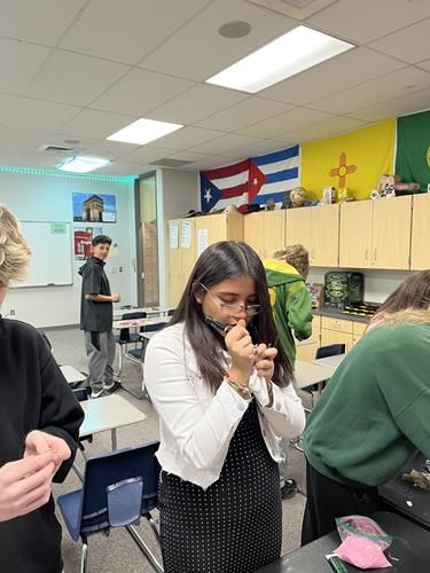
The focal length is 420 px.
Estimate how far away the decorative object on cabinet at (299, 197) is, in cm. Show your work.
Endpoints: (298, 186), (298, 207)
Real size ≈ 27.0 cm
Size in pixels = 207 - 186 = 21 px
Depth = focal length * real size / size in pixels = 420 * 27.0 / 21 = 540.0 cm
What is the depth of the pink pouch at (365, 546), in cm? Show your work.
Endpoints: (338, 546), (389, 546)
Real size ≈ 11.9 cm
Size in pixels = 389 - 338 = 51 px
Depth = focal length * real size / size in pixels = 420 * 11.9 / 51 = 98.0 cm
